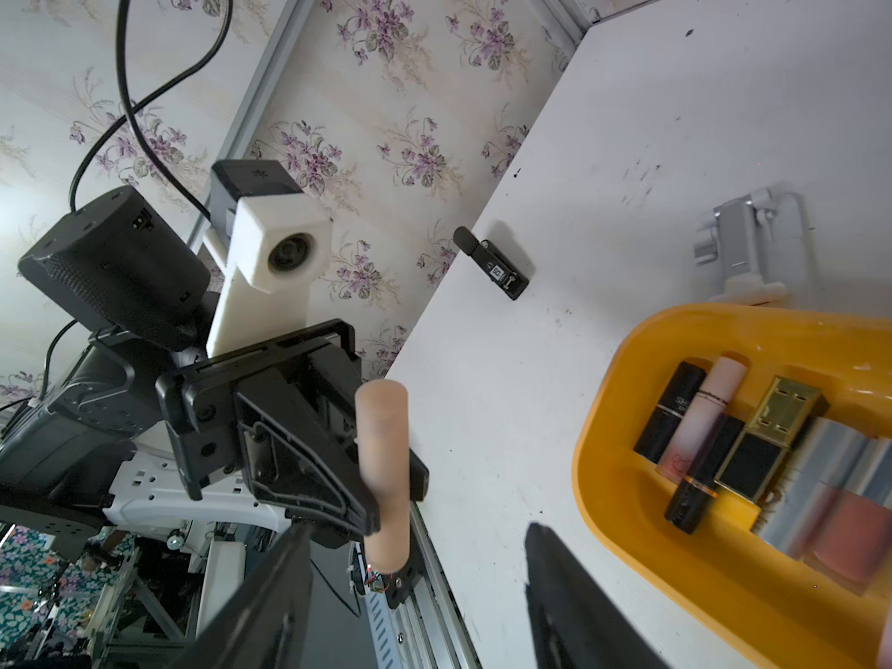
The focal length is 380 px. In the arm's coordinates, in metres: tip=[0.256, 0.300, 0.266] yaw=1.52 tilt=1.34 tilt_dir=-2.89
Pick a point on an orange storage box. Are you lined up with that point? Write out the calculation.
Orange storage box: pixel (788, 616)
Spot straight below the gripper: (726, 620)
Gap right in the picture ≈ 0.013 m
Gap up in the picture ≈ 0.004 m
Picture right, in the arm's axes = (cos(yaw), sin(yaw)) = (cos(1.52), sin(1.52)) = (0.051, 0.999)
Picture up, in the arm's axes = (-sin(yaw), cos(yaw)) = (-0.999, 0.051)
Move = gap right × picture right + gap up × picture up = 0.013 × (0.051, 0.999) + 0.004 × (-0.999, 0.051) = (-0.003, 0.013) m
Goal = tip + move = (0.256, 0.300) + (-0.003, 0.013) = (0.253, 0.313) m
Length of the move = √((-0.003)² + 0.013²) = 0.013 m
Lined up (within 0.02 m)? 0.013 < 0.02, so yes
